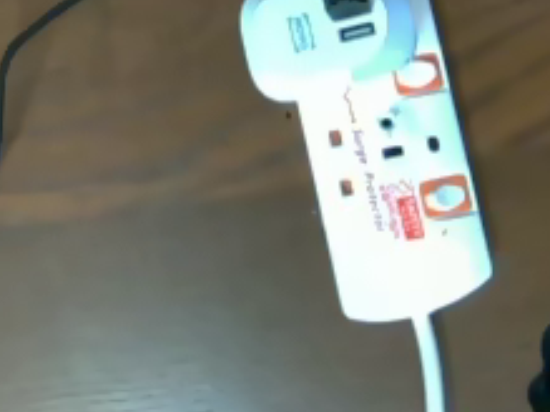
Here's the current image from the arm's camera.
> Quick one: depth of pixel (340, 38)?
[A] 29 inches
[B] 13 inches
[B]
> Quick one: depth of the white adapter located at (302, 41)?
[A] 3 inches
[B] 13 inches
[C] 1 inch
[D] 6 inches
[B]
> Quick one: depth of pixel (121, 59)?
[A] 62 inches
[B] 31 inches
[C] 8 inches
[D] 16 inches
[D]
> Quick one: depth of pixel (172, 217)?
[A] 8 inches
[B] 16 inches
[B]
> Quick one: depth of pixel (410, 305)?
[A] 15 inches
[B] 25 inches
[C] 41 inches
[A]
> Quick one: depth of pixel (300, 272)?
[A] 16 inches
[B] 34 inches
[A]
